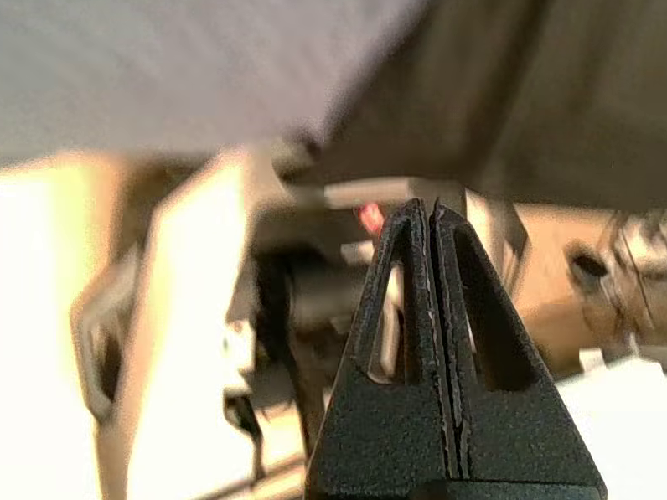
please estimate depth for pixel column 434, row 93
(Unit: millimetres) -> 189 millimetres.
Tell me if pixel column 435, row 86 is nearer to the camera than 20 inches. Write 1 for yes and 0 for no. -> 1
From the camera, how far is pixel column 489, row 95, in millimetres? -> 196 millimetres.
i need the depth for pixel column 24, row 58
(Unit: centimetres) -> 14.4 centimetres.
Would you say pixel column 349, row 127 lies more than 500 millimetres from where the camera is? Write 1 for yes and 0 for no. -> 0
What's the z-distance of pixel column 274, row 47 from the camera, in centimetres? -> 15.6 centimetres.
